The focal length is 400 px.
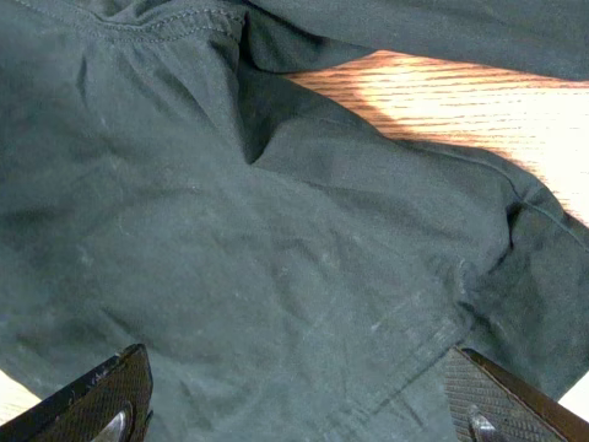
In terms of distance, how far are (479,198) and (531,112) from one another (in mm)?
41

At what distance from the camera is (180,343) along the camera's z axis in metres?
0.240

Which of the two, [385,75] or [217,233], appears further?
[217,233]

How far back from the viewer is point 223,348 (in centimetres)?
23.1

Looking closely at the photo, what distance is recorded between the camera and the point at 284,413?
0.745ft

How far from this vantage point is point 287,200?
19.9 centimetres

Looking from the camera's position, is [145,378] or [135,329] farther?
[135,329]

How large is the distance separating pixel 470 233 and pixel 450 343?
54mm

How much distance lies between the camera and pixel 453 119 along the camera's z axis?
0.557ft

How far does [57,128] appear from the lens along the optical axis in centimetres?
24.0

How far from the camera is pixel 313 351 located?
21.0 cm

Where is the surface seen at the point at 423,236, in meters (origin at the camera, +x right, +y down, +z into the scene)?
(0.059, 0.007, 0.179)

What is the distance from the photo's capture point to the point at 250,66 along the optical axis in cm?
19.4

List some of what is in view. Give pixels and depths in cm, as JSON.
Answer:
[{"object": "shorts", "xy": [225, 244], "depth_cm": 21.8}]

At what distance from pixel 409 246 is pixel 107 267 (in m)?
0.182

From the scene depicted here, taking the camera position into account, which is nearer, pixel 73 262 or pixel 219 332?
pixel 219 332

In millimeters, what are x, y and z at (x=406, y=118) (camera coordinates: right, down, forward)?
(50, -46, 176)

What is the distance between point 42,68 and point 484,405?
0.274 meters
